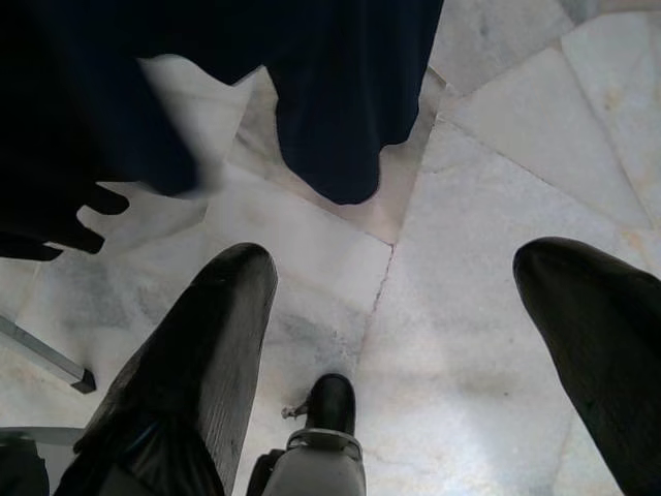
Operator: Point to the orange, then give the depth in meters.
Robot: I'd need a view that shows the orange, and this one doesn't.
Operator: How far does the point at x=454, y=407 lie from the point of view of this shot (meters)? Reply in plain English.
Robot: Approximately 0.615 m.
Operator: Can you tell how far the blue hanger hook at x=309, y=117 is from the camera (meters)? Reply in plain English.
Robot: I don't see a blue hanger hook.
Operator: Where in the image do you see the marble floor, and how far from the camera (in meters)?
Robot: x=495, y=208, 0.660 m
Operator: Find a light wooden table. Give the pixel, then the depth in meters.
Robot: I'd need a view that shows the light wooden table, and this one doesn't.
